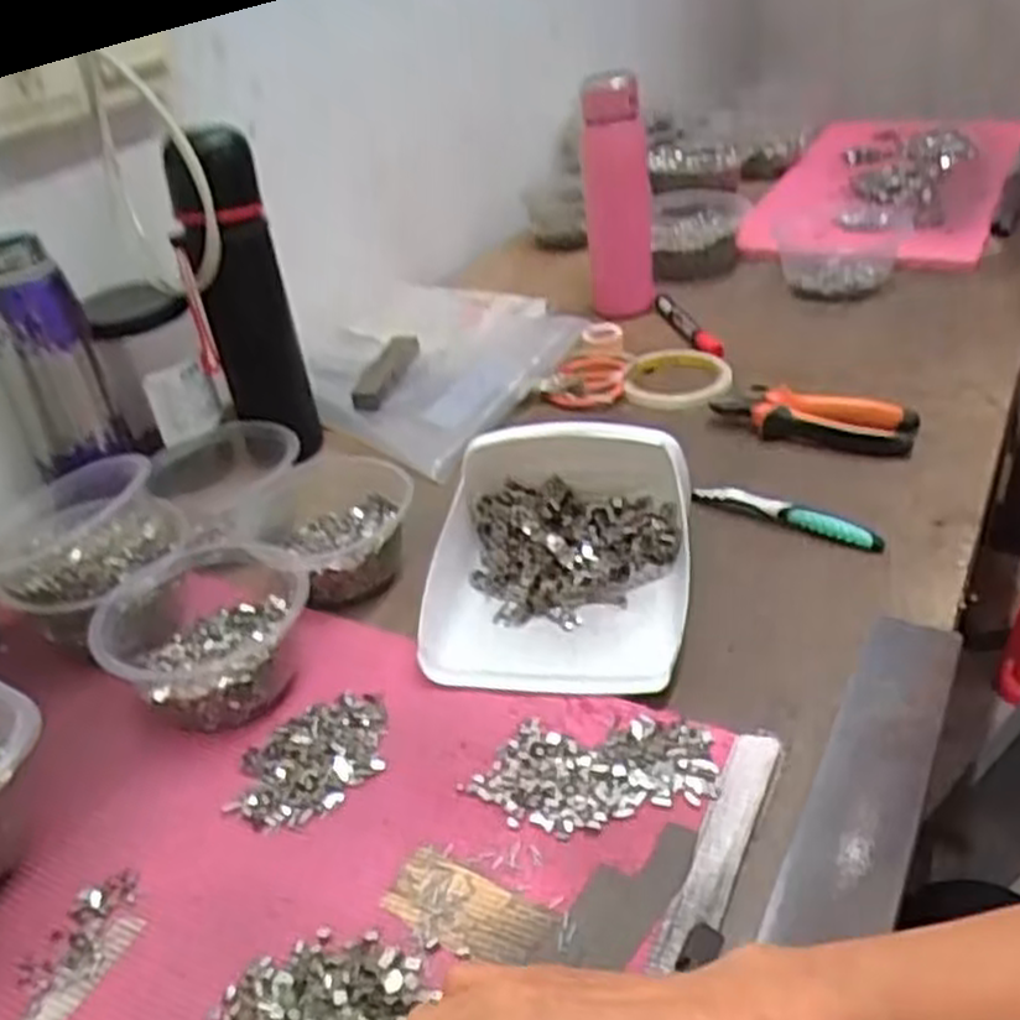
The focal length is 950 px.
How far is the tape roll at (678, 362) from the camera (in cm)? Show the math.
Edges: (624, 379), (733, 379)
Actual size across the line of sight ≈ 9.6 cm
Size in pixels = 733 - 624 = 109 px
Depth = focal length * actual size / size in pixels = 950 * 9.6 / 109 = 83.7 cm
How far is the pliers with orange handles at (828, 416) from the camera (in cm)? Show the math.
Edges: (710, 406), (917, 432)
Actual size across the line of sight ≈ 16.1 cm
Size in pixels = sqrt((917 - 710)^2 + (432 - 406)^2) = 209 px
Depth = focal length * actual size / size in pixels = 950 * 16.1 / 209 = 73.2 cm
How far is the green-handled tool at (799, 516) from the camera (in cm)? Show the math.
Edges: (694, 488), (885, 544)
Actual size across the line of sight ≈ 13.4 cm
Size in pixels = sqrt((885 - 694)^2 + (544 - 488)^2) = 199 px
Depth = focal length * actual size / size in pixels = 950 * 13.4 / 199 = 64.0 cm
